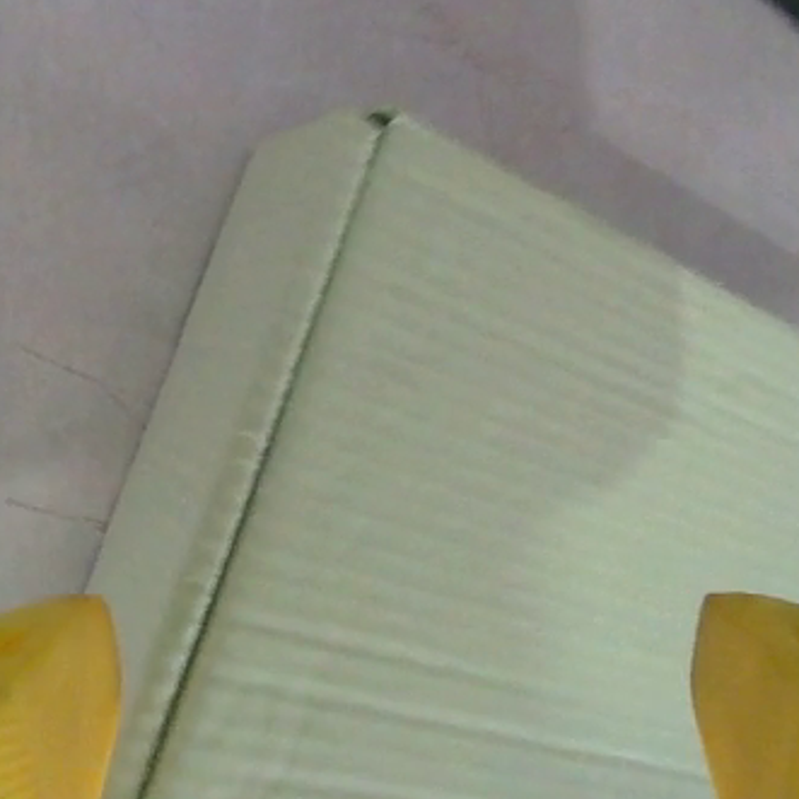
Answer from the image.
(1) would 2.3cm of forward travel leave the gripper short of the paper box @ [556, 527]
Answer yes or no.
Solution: yes
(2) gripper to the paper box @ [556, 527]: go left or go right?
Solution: right
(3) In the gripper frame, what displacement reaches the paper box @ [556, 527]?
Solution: right 2.3cm, down 2.1cm, forward 4.2cm
